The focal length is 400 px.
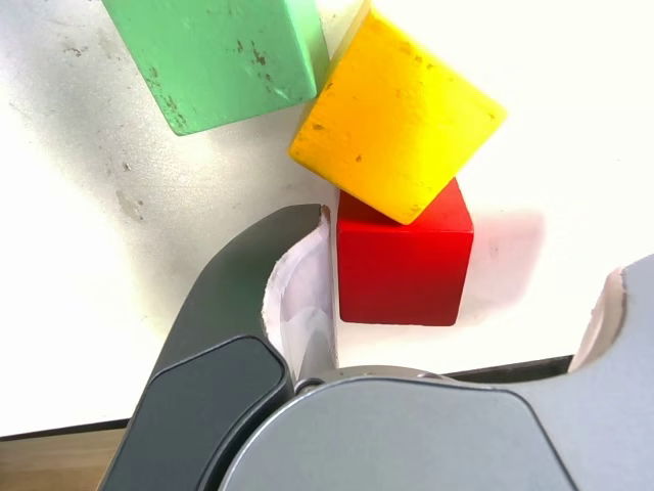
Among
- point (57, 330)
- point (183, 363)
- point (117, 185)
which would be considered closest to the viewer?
point (183, 363)

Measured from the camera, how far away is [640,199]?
0.481 ft

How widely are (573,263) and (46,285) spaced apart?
250 mm

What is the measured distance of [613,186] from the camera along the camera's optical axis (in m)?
0.144

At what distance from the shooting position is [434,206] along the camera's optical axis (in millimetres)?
124

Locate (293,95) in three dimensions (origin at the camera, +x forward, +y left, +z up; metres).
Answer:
(0.095, 0.007, 0.036)

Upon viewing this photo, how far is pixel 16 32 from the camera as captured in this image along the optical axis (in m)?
0.129

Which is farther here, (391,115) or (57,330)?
(57,330)

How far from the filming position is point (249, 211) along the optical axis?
0.164 m

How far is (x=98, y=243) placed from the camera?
7.17 inches

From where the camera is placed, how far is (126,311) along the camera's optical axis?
0.687ft

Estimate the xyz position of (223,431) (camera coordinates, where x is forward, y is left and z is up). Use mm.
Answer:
(60, 15, -28)

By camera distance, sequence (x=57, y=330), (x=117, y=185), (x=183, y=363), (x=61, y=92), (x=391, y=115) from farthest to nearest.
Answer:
(x=57, y=330)
(x=117, y=185)
(x=61, y=92)
(x=391, y=115)
(x=183, y=363)

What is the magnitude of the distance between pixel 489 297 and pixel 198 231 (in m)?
0.134

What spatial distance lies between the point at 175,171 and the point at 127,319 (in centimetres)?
10.2

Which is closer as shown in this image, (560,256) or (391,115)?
(391,115)

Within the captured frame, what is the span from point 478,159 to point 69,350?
0.245 m

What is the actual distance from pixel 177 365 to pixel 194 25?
72 millimetres

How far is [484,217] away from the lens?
6.16 inches

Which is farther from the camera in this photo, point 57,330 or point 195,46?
point 57,330

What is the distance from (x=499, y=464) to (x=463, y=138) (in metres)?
0.073

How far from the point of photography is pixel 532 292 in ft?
0.583

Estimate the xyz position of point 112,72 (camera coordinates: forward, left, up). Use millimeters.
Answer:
(134, 72, 59)
